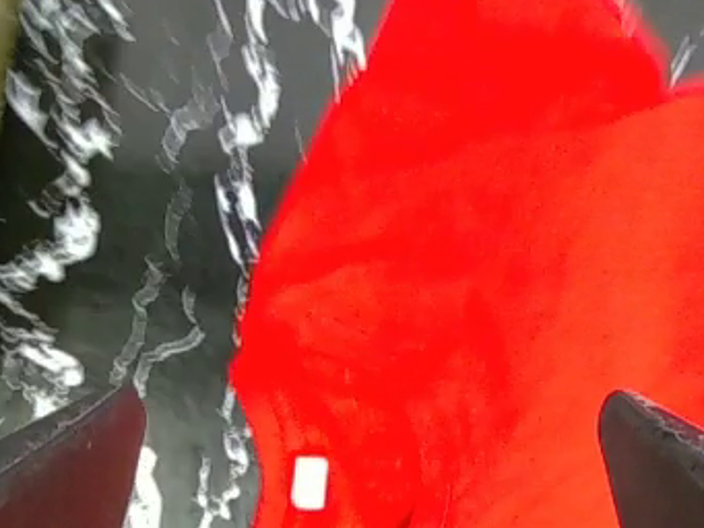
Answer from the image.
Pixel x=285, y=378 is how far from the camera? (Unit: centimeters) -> ~43.7 centimetres.
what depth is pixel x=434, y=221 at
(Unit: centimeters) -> ~46.0 centimetres.
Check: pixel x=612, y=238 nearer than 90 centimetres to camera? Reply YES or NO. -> YES.
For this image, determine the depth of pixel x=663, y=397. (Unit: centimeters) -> ~47.0 centimetres.
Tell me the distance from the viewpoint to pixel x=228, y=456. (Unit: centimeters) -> ~43.1 centimetres.
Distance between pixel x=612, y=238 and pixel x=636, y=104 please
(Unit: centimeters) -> ~8.4 centimetres.
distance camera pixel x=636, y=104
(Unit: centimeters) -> ~48.6 centimetres.
